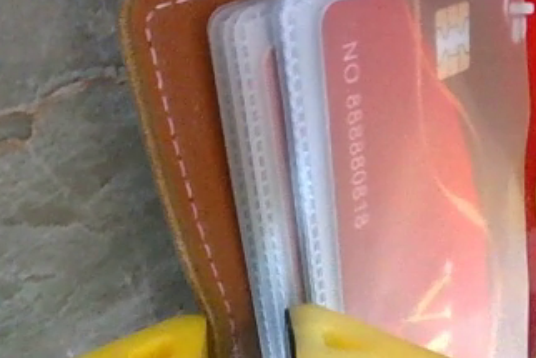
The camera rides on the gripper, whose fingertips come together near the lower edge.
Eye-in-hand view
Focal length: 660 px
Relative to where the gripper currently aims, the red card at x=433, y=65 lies three centimetres right and three centimetres up.
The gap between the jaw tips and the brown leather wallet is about five centimetres.
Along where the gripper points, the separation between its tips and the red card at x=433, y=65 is two centimetres.
